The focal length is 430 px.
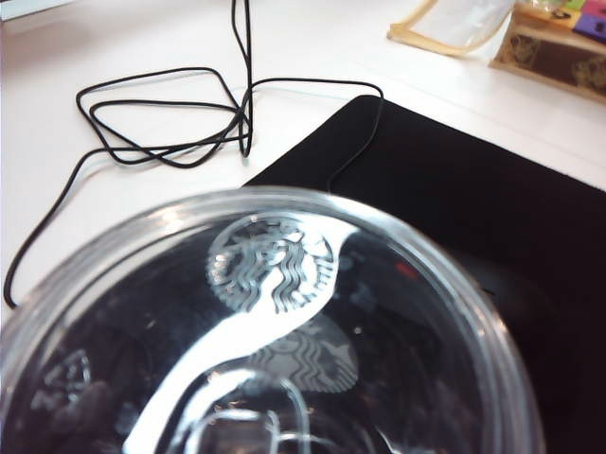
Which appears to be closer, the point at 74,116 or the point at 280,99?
the point at 74,116

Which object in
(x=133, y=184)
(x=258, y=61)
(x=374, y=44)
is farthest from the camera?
(x=374, y=44)

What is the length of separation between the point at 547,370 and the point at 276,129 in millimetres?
242

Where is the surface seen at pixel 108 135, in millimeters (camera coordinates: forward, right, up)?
(317, -149, 68)

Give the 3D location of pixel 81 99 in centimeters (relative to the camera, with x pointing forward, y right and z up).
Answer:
(34.6, -18.3, 10.3)

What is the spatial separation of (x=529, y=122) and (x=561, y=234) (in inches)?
5.43

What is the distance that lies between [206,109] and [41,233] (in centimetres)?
15.9

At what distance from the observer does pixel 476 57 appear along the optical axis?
0.46 m

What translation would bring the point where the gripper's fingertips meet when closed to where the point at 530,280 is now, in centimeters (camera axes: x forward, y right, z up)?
(15.6, 13.7, 0.8)

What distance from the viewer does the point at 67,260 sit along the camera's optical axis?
9.22 inches

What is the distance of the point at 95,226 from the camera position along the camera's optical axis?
0.846ft

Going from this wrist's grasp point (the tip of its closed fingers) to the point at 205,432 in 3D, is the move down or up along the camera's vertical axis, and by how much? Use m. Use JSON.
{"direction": "down", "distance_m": 0.047}

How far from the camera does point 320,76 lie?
0.40m

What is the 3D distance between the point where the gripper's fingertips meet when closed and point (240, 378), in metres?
0.10

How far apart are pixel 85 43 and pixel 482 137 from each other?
373 mm

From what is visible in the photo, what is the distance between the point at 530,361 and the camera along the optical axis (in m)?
0.21

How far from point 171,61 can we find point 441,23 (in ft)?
1.03

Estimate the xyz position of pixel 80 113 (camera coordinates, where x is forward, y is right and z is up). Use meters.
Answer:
(0.334, -0.178, 0.089)

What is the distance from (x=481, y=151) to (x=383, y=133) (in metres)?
0.08

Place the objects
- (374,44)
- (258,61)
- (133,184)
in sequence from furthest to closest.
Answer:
(374,44), (258,61), (133,184)

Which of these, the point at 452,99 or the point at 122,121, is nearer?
the point at 122,121

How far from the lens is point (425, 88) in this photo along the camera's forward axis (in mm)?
403

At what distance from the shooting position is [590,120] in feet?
1.27

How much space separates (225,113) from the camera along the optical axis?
349 mm

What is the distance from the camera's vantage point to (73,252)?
24.2cm

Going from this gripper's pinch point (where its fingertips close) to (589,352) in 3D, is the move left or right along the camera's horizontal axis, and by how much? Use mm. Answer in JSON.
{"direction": "right", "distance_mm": 153}

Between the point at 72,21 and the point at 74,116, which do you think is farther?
the point at 72,21
